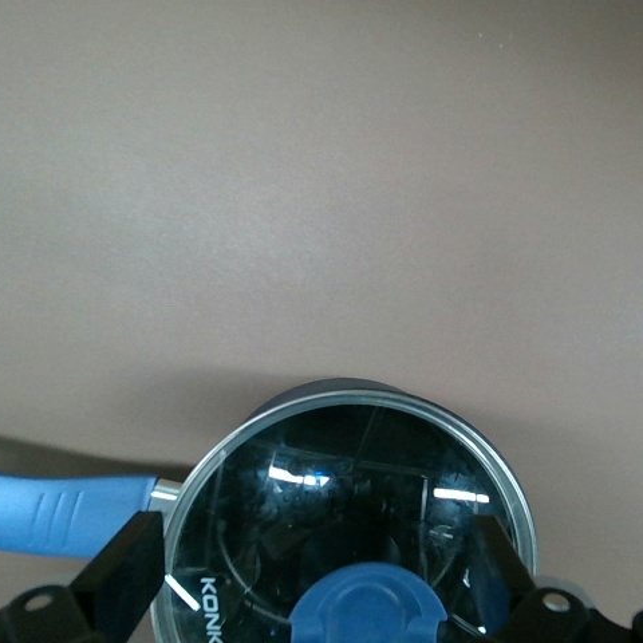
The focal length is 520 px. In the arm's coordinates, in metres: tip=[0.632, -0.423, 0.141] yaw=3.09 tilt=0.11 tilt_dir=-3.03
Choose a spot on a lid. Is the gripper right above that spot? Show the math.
Lid: pixel (347, 516)
Where the gripper would land: (313, 469)
Offset right in the image ~ 0.014 m
Offset up in the image ~ -0.019 m
Image right, in the arm's axes = (cos(yaw), sin(yaw)) = (cos(3.09), sin(3.09)) = (-0.999, 0.052)
Image up, in the arm's axes = (-sin(yaw), cos(yaw)) = (-0.052, -0.999)
Move = offset right * image right + offset up * image up = 0.014 * (-0.999, 0.052) + (-0.019) * (-0.052, -0.999) = (-0.013, 0.020) m
Goal = tip + move = (0.632, -0.423) + (-0.013, 0.020) = (0.619, -0.403) m
Distance to move = sqrt((-0.013)**2 + 0.020**2) = 0.024 m
Lined up (within 0.02 m)? 0.024 >= 0.02, so no
